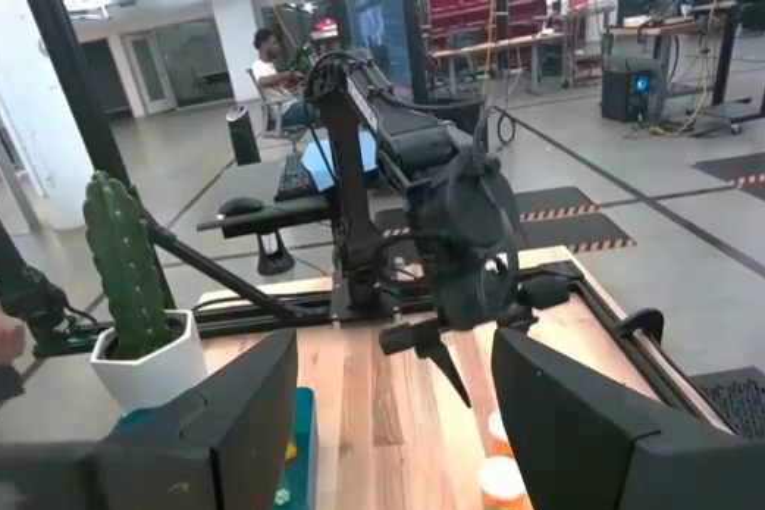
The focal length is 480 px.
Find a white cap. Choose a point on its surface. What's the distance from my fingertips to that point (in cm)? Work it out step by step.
Where the fingertips would meet: pixel (395, 349), depth: about 10.9 cm
White cap: pixel (498, 476), depth: about 45.1 cm
Ahead = object depth - fingertip depth = 45.1 - 10.9 = 34.2 cm
Right of the fingertips: about 13.2 cm
Down from the fingertips: about 18.0 cm
Straight-line distance = sqrt(ahead^2 + right^2 + down^2) = sqrt(34.2^2 + 13.2^2 + 18.0^2) = 40.8 cm
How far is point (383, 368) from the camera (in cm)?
73.2
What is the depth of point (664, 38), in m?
4.88
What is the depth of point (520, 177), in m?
4.29
